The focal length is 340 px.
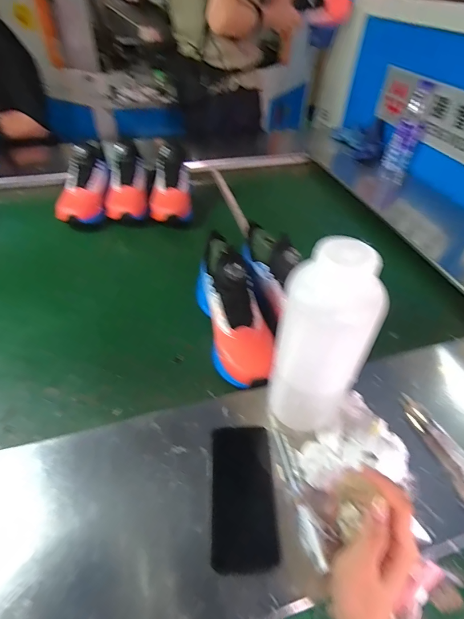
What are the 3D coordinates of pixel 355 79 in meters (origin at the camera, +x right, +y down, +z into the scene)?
(0.430, -0.799, 1.198)

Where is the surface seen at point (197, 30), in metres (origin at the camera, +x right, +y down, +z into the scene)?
(-0.112, -0.909, 1.128)

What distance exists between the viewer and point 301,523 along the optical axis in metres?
0.35

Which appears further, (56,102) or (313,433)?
(56,102)

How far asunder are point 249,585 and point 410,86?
3.934 ft

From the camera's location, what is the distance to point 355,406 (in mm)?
441

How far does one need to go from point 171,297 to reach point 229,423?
46.3 centimetres

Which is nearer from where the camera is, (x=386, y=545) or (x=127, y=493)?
(x=386, y=545)

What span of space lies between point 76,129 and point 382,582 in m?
1.69

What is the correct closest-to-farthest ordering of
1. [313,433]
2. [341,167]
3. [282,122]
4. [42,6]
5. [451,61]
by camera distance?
[313,433] < [451,61] < [341,167] < [42,6] < [282,122]

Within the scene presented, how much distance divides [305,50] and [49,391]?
2.04 meters

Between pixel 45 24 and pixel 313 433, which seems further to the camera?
pixel 45 24

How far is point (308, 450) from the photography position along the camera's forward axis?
1.349 ft

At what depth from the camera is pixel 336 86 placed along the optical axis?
128.2cm

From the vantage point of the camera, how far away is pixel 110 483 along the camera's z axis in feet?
1.27

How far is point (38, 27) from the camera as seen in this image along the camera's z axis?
1.38 m

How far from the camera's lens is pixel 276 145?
177.4 cm

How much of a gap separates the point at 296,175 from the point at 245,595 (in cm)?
102.0

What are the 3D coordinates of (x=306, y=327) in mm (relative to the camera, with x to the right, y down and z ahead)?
(73, 18, 335)

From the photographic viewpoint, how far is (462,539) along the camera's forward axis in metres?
0.36

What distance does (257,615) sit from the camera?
31.4 centimetres

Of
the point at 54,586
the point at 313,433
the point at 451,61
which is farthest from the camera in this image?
the point at 451,61

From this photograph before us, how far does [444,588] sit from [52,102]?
6.415 ft
